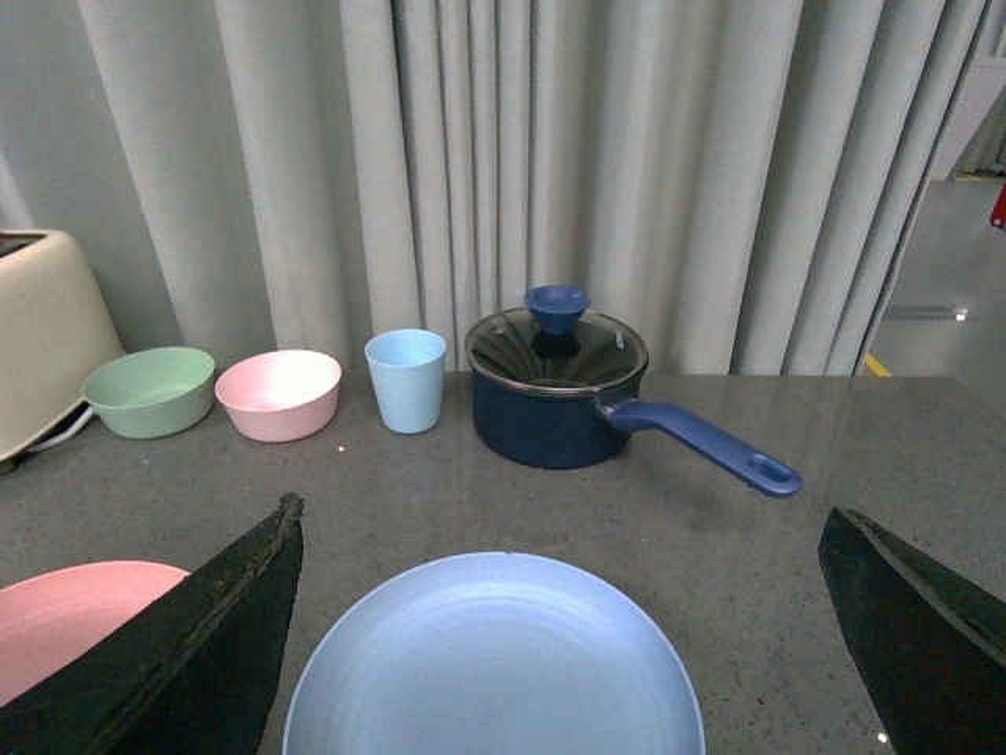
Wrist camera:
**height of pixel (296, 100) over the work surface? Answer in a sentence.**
Measured up from the work surface, pixel (296, 100) is at 296 millimetres.

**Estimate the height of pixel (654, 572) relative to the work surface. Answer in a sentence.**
Measured up from the work surface, pixel (654, 572) is at 0 millimetres.

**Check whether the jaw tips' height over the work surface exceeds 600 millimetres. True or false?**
false

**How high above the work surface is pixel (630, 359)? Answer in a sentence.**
Measured up from the work surface, pixel (630, 359) is at 91 millimetres.

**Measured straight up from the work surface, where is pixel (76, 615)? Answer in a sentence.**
Relative to the work surface, the height of pixel (76, 615) is 17 millimetres.

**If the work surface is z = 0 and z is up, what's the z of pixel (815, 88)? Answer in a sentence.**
Measured up from the work surface, pixel (815, 88) is at 314 millimetres.

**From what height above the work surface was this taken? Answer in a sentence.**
The camera is 346 millimetres above the work surface.

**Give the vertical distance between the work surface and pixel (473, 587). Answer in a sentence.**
Measured up from the work surface, pixel (473, 587) is at 20 millimetres.

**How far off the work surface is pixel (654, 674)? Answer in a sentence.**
Measured up from the work surface, pixel (654, 674) is at 20 millimetres.

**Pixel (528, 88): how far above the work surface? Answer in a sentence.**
Relative to the work surface, the height of pixel (528, 88) is 309 millimetres.

